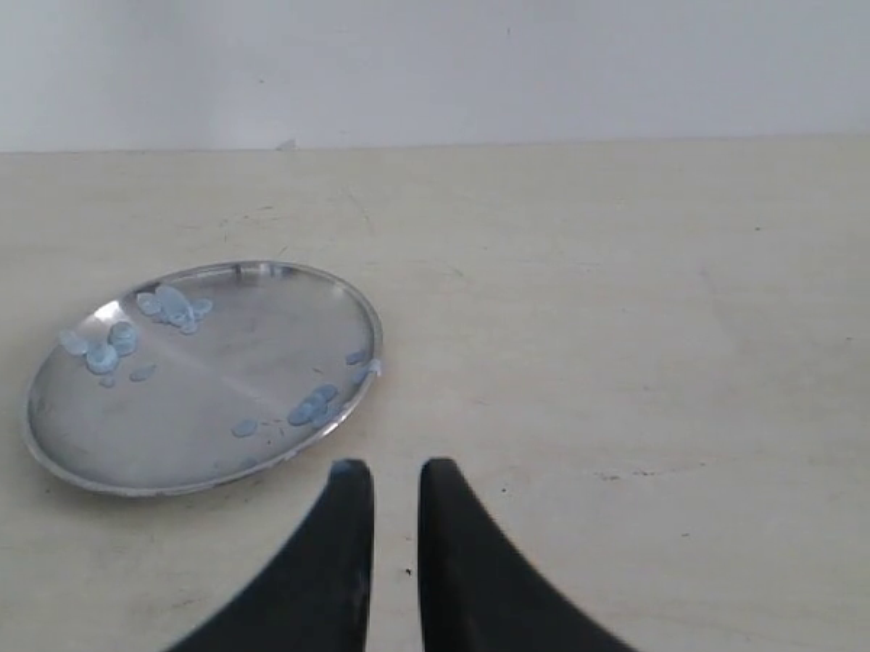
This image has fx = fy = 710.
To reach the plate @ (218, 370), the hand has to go left.
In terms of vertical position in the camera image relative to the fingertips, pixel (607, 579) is further down.
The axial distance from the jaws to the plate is 0.271 metres.
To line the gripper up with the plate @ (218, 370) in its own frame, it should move 0.102 metres to the left and 0.100 metres down.
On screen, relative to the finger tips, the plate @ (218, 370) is higher.
